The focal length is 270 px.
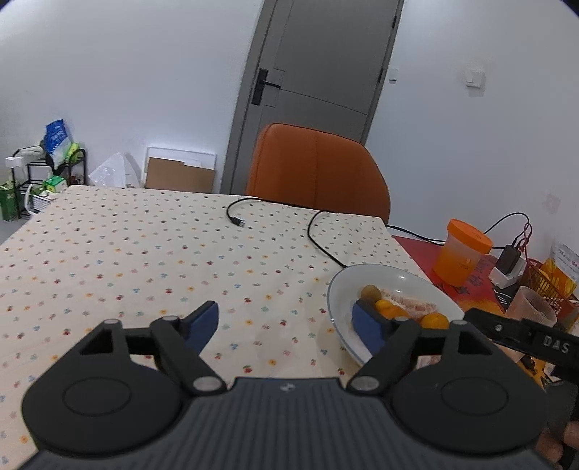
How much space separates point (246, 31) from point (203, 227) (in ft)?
4.860

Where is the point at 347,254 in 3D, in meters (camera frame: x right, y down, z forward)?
(0.097, 0.021, 0.435)

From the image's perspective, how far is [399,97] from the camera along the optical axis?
1.339 metres

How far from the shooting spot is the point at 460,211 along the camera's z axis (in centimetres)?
92.7

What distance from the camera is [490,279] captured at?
0.524 meters

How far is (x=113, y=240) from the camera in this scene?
12.50 inches

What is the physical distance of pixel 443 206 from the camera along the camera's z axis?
1029 millimetres

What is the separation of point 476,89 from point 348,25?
38.36 inches

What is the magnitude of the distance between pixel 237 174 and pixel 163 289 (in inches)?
59.18

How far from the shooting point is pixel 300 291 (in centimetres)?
32.9

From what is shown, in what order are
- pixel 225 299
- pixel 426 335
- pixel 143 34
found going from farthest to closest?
pixel 143 34
pixel 225 299
pixel 426 335

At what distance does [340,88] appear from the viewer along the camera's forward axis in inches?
58.95

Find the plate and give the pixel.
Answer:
(394, 277)

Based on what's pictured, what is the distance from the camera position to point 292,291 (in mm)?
324

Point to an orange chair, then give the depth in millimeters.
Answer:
(319, 174), 734 millimeters

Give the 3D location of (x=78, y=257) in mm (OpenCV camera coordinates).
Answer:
(-266, 20, 266)

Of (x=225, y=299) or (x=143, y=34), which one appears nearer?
(x=225, y=299)

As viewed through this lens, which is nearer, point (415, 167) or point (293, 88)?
point (415, 167)

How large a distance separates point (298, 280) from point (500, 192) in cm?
86.4
